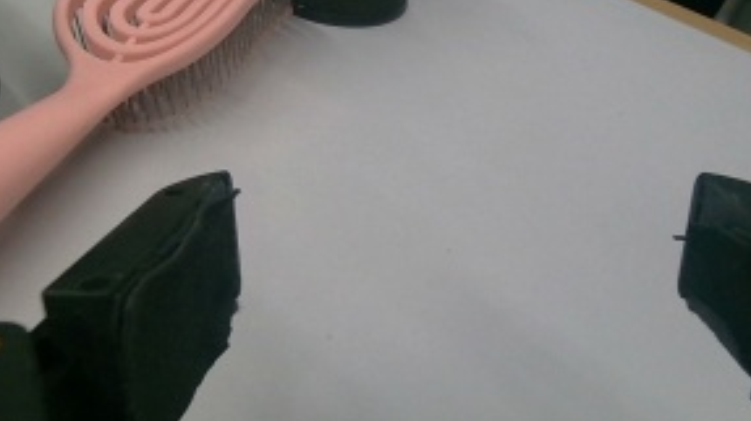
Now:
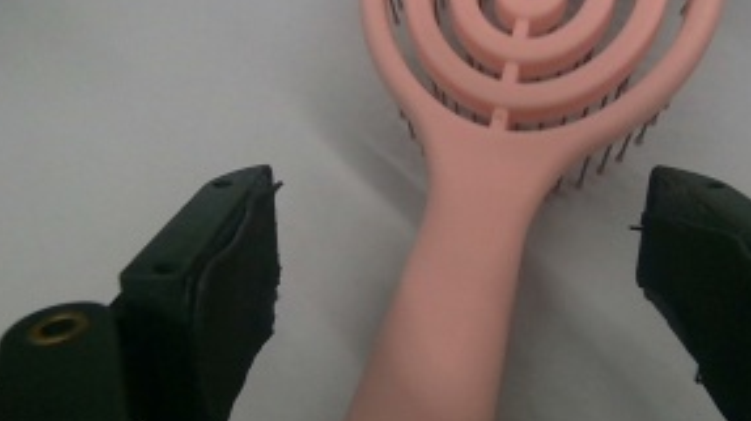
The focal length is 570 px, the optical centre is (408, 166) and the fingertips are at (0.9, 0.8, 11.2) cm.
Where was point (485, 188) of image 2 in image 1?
[93, 79]
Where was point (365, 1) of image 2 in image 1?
[58, 4]
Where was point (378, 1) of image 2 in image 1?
[65, 6]
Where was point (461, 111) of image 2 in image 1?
[98, 55]
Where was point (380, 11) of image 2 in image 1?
[65, 11]
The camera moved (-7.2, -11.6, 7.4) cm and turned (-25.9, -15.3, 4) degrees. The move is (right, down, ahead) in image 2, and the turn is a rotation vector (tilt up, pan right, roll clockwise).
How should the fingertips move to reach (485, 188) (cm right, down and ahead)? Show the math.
In image 1: (93, 79)
Lens distortion: small
Without the rotation = (93, 79) rotated by (25.9, 15.3, -4) degrees = (221, -178)
Shift in y = -178 - 188 = -366 px
Pixels from centre = -178 - 166 = -344 px
Depth = (focal length * move down - pixels from centre * move ahead) / shift = (570 * (-11.6) - (-344) * 7.4) / (-366) = (-6612 - (-2545.6)) / (-366) = -4066.4 / (-366) = 11.1 cm
Right of the camera = (x - centre x) * depth / focal length = (485 - 408) * 11.1 / 570 = 1.5 cm
Down from the camera = (y - centre y) * depth / focal length = (188 - 166) * 11.1 / 570 = 0.4 cm
From the fingertips = (right, down, depth) - fingertips = (1.5, 0.4, 11.1) - (0.9, 0.8, 11.2) = (0.6, -0.4, -0.1) cm
Between the fingers? yes
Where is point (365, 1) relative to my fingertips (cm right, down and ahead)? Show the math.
In image 1: (58, 4)
Lens distortion: small
Without the rotation = (58, 4) rotated by (25.9, 15.3, -4) degrees = (166, -266)
Shift in y = -266 - 1 = -267 px
Pixels from centre = -266 - 166 = -432 px
Depth = (focal length * move down - pixels from centre * move ahead) / shift = (570 * (-11.6) - (-432) * 7.4) / (-267) = (-6612 - (-3196.8)) / (-267) = -3415.2 / (-267) = 12.8 cm
Right of the camera = (x - centre x) * depth / focal length = (365 - 408) * 12.8 / 570 = -1.0 cm
Down from the camera = (y - centre y) * depth / focal length = (1 - 166) * 12.8 / 570 = -3.7 cm
From the fingertips = (right, down, depth) - fingertips = (-1.0, -3.7, 12.8) - (0.9, 0.8, 11.2) = (-1.9, -4.5, 1.6) cm
Between the fingers? no
